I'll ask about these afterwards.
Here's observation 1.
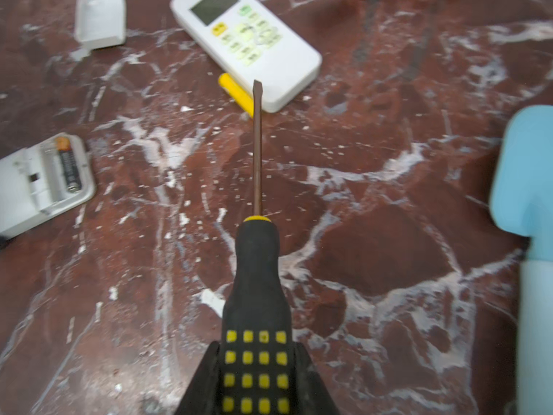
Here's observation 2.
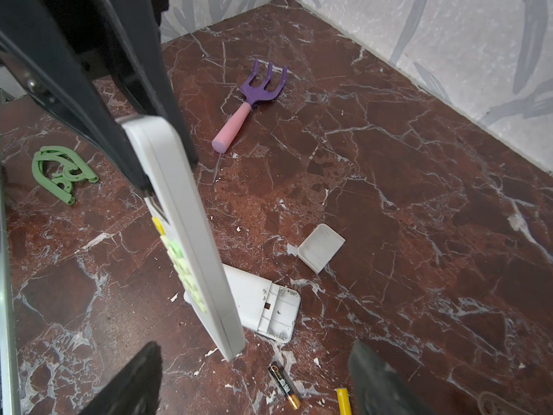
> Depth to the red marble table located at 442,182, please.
381 millimetres
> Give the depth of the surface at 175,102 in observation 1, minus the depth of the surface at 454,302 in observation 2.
-100 millimetres
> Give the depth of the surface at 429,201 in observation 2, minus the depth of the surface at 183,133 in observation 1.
172 millimetres
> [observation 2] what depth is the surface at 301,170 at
385 millimetres
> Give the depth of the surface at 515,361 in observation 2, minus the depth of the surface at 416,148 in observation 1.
82 millimetres
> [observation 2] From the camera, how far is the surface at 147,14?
88 millimetres
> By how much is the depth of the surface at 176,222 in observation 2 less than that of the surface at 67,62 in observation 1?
115 millimetres
